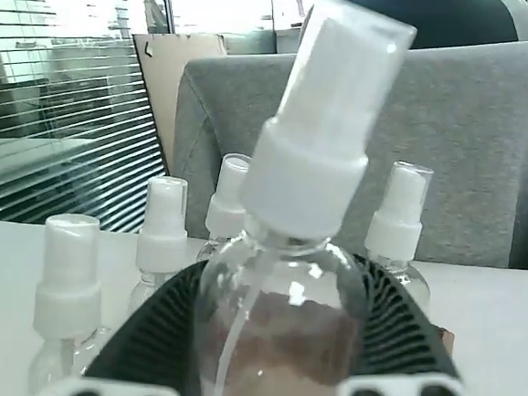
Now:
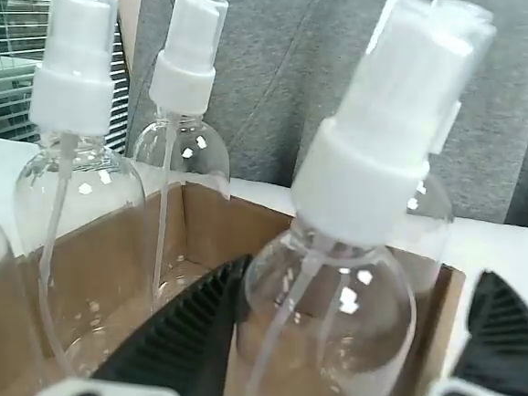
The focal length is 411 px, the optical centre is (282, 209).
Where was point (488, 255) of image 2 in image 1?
[493, 299]
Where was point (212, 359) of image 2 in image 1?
on the gripper
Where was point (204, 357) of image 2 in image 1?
on the gripper
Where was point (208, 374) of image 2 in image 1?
on the gripper
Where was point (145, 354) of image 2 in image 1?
on the gripper
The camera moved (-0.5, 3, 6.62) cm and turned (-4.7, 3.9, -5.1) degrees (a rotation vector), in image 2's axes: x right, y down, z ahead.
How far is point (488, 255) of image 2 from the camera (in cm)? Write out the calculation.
In image 1: (493, 299)
Lens distortion: small
Without the rotation = (493, 299) rotated by (4.7, -3.9, 5.1) degrees = (449, 278)
Parallax in x = 449 - 488 = -39 px
Pixels from centre = 449 - 282 = 167 px
Depth = (focal length · move right - pixels from centre · move ahead) / parallax = (411 · (-0.5) - 167 · 6.62) / (-39) = (-205.5 - 1105.54) / (-39) = -1311.04 / (-39) = 33.6 cm
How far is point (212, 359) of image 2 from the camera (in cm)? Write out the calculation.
In image 1: it moves with the camera, so can't triangulate
Depth ≈ 9.6 cm
